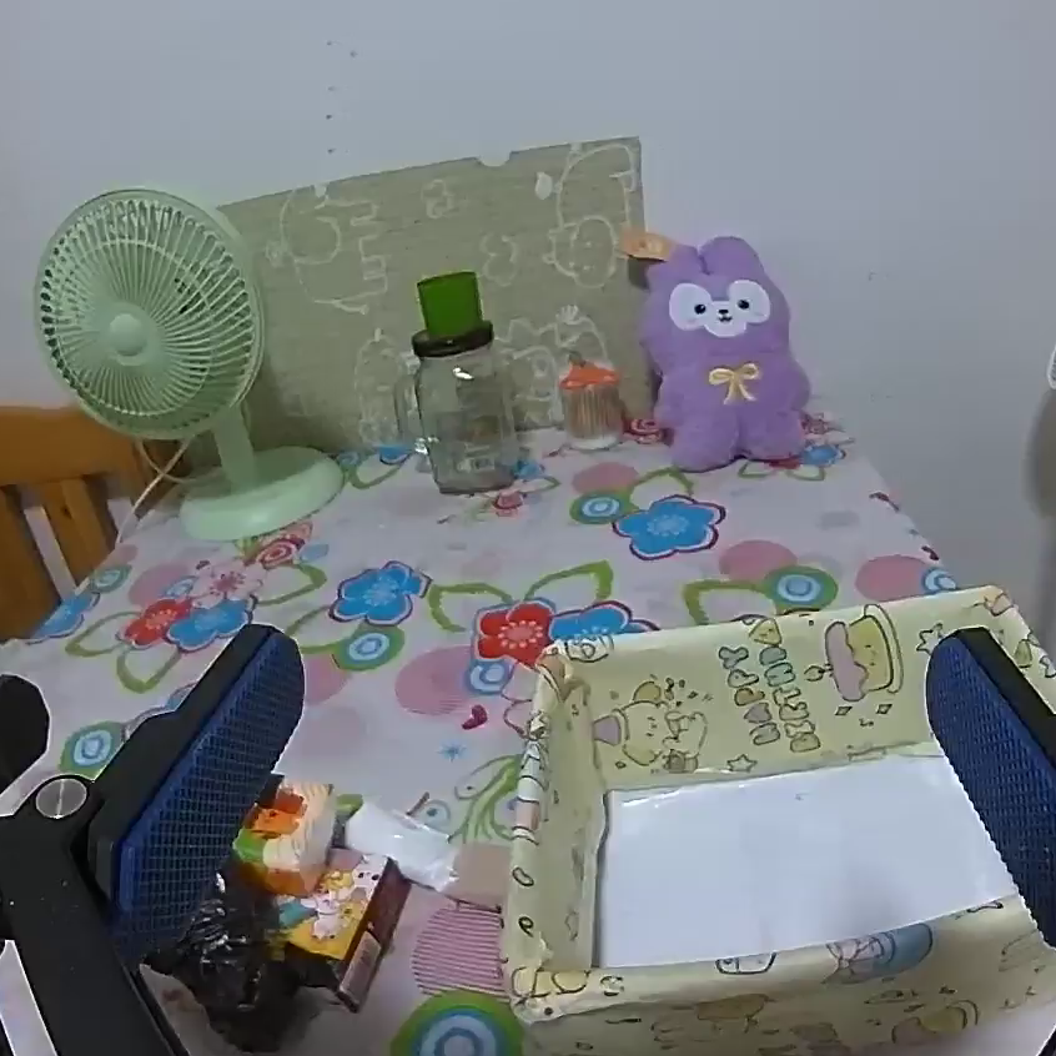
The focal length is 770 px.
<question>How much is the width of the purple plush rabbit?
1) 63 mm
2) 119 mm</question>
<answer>2)</answer>
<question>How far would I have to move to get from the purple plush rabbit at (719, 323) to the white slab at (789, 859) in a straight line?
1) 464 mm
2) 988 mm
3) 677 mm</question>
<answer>1)</answer>
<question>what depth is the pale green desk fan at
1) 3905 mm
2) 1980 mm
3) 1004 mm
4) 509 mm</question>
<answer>4)</answer>
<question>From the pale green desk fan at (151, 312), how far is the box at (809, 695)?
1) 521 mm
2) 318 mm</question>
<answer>1)</answer>
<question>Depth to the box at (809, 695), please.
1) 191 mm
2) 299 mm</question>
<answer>2)</answer>
